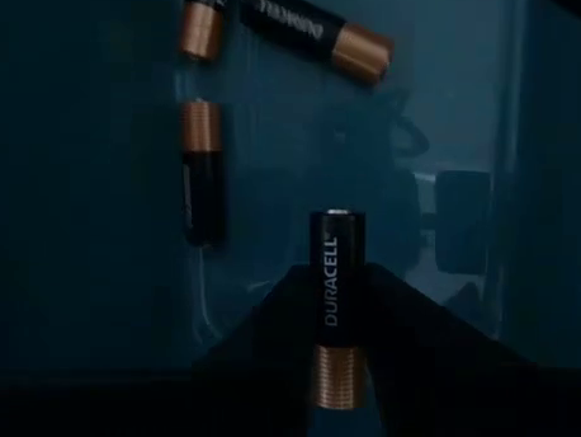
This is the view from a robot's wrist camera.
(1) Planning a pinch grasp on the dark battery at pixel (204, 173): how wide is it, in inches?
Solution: Close to 0.5 in.
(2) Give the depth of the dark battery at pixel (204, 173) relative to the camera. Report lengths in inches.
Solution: Approximately 5.3 in.
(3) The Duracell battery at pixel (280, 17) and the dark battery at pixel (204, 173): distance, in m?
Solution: Around 0.054 m.
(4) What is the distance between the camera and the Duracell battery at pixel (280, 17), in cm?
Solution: About 12.4 cm.
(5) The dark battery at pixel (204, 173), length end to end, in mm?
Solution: Somewhere around 47 mm.
